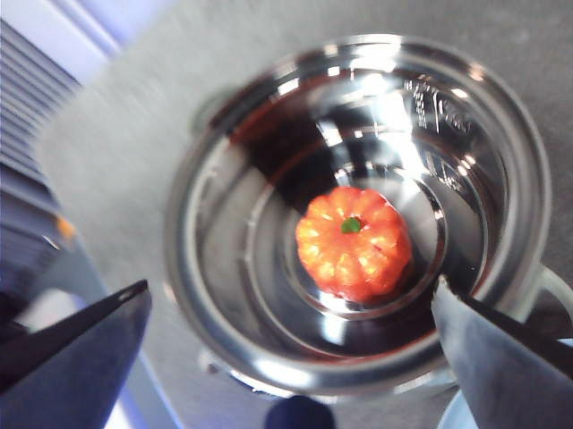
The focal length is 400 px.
Prompt: please estimate depth for the spot at (331, 225)
(in centimetres)
Response: 27.1 cm, roughly.

Prompt: is the camera less than 30 cm away from the spot at (58, 129)
Response: no

Prompt: The spot at (545, 179) or the spot at (329, 108), which one's closer?
Response: Pretty sure it's the spot at (545, 179).

Prompt: Judging from the image, how far is the spot at (545, 179) from the spot at (58, 129) in centimetres?
Response: Roughly 64.2 cm in a straight line.

